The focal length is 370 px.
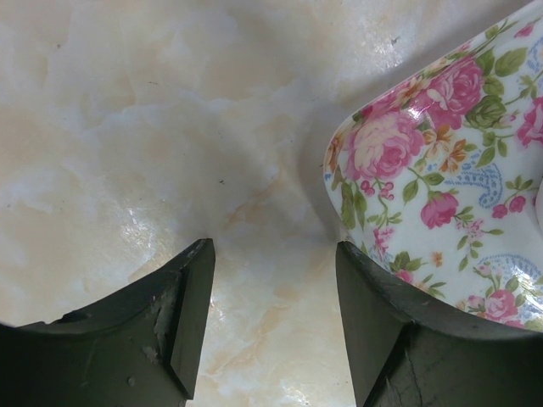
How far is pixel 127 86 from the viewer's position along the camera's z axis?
5.14 inches

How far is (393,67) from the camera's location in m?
0.13

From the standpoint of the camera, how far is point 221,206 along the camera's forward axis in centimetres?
14.7

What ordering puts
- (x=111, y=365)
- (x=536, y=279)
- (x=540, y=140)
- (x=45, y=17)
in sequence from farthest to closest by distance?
1. (x=536, y=279)
2. (x=540, y=140)
3. (x=45, y=17)
4. (x=111, y=365)

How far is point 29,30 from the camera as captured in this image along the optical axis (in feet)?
0.40

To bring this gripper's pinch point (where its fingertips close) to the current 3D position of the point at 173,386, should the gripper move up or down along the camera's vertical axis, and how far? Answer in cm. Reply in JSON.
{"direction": "down", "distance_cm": 2.7}

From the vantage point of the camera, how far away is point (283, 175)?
0.14 m

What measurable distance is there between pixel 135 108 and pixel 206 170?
0.03 m

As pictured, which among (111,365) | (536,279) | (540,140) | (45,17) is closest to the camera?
(111,365)

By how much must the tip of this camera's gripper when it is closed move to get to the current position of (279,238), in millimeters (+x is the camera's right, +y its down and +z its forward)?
(3, -5, 3)

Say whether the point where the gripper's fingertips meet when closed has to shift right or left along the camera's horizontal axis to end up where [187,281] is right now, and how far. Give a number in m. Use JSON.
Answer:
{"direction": "left", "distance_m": 0.024}

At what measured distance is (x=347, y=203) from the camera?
0.15m

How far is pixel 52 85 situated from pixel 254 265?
0.334ft

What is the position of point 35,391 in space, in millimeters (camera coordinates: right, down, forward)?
(-29, 23, 44)

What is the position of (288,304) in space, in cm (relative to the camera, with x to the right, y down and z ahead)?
(0.8, 4.5, 16.3)

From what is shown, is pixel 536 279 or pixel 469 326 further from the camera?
pixel 536 279

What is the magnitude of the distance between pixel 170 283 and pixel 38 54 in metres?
0.10

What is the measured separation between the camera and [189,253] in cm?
12.3

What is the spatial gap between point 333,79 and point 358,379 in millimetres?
101

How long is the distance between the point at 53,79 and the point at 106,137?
26 mm

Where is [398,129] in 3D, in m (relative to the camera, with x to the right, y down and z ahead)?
(0.048, -0.028, 0.139)

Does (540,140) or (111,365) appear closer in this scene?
(111,365)

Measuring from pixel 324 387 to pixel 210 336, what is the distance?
63 millimetres

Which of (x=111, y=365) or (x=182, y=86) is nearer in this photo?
(x=111, y=365)

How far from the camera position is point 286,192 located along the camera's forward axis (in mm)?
146

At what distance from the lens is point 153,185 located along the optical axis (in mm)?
142

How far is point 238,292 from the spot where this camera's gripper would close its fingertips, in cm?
2.6
